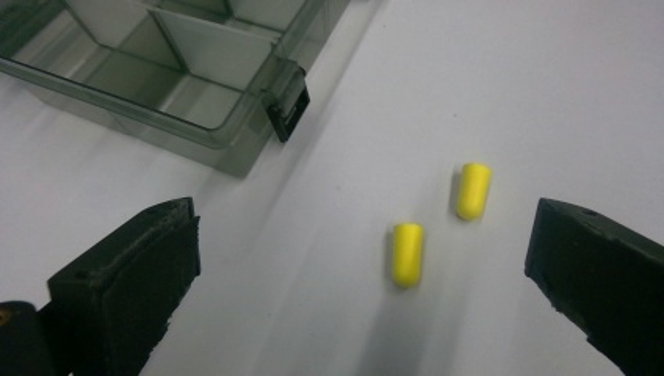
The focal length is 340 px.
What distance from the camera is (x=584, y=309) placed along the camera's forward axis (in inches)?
2.85

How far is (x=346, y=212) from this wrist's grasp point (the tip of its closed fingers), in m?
0.044

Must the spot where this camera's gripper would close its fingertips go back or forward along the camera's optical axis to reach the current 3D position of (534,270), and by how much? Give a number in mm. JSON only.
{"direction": "back", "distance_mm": 27}

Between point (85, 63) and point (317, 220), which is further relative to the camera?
point (85, 63)

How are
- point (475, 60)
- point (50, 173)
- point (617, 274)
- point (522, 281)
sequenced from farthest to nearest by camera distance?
point (475, 60) → point (50, 173) → point (522, 281) → point (617, 274)

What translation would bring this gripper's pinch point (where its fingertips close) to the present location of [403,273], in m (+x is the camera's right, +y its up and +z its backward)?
(0.019, -0.027, -0.023)

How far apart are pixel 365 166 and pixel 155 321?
0.385 feet

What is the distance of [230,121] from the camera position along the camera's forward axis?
12.7 centimetres

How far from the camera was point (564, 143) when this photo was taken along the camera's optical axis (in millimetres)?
170

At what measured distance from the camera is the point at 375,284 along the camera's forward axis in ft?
0.474

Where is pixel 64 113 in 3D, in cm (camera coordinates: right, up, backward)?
(-14.5, 4.0, -18.2)

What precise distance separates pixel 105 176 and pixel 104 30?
0.083 meters

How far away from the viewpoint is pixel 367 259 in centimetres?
14.9

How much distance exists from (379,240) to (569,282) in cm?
8.2

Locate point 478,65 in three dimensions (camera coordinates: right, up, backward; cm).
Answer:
(8.3, 7.0, -19.1)

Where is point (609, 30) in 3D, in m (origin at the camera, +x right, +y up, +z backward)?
(0.165, 0.093, -0.200)

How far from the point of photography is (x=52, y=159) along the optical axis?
0.171m

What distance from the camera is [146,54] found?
0.519 feet

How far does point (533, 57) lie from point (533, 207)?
94 millimetres

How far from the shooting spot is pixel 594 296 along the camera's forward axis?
0.231 feet

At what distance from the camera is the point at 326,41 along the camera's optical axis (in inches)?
7.85

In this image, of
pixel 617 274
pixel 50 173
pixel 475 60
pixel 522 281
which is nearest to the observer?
pixel 617 274

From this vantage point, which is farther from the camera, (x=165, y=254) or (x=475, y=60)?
(x=475, y=60)

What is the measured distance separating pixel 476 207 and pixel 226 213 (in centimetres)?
11.3

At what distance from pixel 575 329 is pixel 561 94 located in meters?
0.120

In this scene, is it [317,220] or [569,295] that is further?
[317,220]

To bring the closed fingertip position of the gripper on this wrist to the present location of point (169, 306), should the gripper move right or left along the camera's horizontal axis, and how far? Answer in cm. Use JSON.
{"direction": "left", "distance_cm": 4.5}
